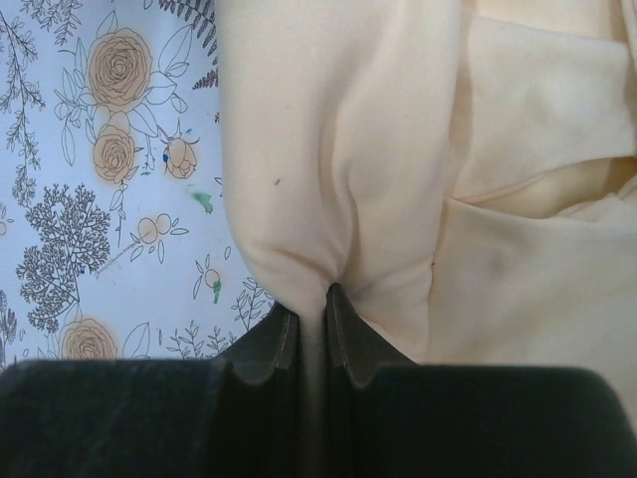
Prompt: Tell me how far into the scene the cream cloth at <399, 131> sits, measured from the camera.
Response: 5.0 in

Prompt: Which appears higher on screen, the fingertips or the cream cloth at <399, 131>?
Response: The cream cloth at <399, 131>

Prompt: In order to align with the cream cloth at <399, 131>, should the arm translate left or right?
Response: Right

